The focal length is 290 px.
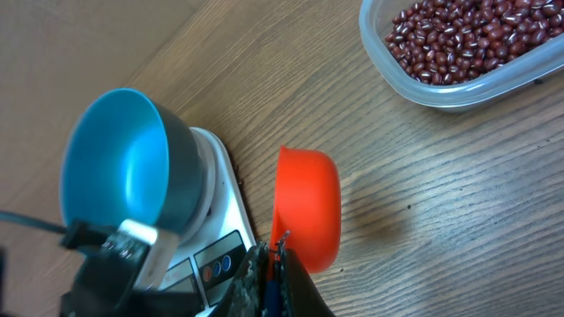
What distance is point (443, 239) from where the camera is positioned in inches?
8.11

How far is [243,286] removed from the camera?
0.066 meters

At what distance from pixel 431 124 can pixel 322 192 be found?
154mm

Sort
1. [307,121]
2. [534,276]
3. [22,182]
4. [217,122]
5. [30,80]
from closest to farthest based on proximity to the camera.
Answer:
[534,276]
[307,121]
[217,122]
[30,80]
[22,182]

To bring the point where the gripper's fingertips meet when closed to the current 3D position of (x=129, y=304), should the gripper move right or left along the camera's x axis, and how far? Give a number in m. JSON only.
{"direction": "left", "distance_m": 0.111}

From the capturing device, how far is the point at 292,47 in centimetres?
32.9

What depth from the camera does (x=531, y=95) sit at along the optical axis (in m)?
0.198

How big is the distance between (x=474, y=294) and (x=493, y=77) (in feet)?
0.461

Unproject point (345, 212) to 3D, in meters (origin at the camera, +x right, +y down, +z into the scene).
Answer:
(0.058, 0.048, 0.250)

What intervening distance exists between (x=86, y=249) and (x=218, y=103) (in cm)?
23.5

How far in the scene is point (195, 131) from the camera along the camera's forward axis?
336mm

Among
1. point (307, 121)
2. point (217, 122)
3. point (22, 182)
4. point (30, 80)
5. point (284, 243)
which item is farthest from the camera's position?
point (22, 182)

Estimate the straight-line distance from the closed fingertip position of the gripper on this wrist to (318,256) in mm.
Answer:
29

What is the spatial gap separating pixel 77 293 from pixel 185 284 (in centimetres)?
12.7

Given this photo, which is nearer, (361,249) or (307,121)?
(361,249)

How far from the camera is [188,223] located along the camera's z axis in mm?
291

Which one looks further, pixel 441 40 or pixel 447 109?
pixel 447 109

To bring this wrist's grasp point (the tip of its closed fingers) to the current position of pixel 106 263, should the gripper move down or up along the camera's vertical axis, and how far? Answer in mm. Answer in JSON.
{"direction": "down", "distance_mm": 37}

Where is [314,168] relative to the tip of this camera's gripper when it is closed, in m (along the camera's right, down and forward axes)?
(0.016, -0.030, 0.034)

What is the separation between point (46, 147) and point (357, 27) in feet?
2.233

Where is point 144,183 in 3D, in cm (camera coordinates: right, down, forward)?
(-16.7, 3.2, 35.2)

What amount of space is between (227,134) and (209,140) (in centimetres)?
3.0

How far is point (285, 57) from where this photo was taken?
0.331 metres

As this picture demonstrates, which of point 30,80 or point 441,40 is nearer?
point 441,40

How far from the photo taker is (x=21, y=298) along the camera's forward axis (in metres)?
0.565

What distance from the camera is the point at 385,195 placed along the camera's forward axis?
0.235 meters

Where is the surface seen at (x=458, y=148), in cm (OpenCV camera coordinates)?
(13.5, -0.7, 21.4)
